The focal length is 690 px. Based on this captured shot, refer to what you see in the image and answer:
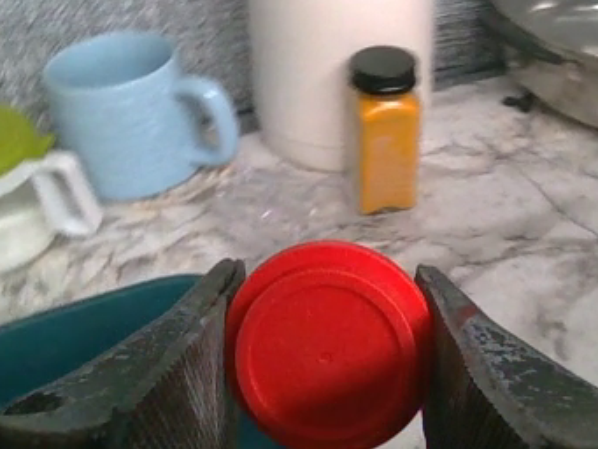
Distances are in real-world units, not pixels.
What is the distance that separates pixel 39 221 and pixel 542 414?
0.417 m

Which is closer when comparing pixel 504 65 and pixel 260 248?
pixel 260 248

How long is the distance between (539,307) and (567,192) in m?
0.118

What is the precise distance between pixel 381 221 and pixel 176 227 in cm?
13.8

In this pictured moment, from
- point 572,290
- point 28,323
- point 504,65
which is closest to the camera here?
point 28,323

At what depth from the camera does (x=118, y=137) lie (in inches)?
17.68

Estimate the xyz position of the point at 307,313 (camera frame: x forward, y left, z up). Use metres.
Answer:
(0.117, -0.002, -0.015)

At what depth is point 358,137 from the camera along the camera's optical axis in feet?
1.409

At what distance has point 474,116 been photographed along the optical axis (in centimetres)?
55.6

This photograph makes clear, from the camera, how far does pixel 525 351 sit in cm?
9.3

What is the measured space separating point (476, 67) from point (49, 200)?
1.347ft

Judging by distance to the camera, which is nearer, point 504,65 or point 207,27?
point 207,27

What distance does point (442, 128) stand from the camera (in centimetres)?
54.5

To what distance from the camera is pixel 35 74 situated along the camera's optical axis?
0.540m

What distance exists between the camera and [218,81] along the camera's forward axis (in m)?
0.596

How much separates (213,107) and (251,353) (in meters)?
0.360

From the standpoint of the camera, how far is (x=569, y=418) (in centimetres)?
6.9

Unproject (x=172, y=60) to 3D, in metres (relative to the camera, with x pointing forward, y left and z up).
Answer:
(0.454, 0.083, 0.108)

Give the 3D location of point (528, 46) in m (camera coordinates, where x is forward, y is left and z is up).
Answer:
(0.491, -0.169, 0.131)

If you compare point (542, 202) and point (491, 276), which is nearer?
point (491, 276)

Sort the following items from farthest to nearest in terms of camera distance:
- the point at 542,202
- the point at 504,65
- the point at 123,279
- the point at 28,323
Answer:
the point at 504,65, the point at 542,202, the point at 123,279, the point at 28,323

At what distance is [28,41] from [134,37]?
89mm

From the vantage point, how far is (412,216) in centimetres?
46.5
